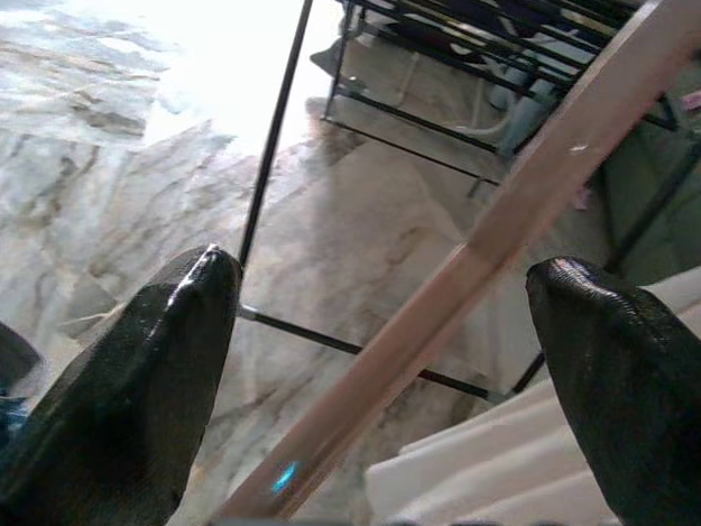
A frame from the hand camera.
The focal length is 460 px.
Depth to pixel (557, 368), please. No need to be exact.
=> Roughly 9 centimetres
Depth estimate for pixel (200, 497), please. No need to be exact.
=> Roughly 67 centimetres
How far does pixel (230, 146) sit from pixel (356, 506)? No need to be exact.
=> Roughly 81 centimetres
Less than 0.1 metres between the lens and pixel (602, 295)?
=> Yes
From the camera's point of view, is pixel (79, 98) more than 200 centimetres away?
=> No
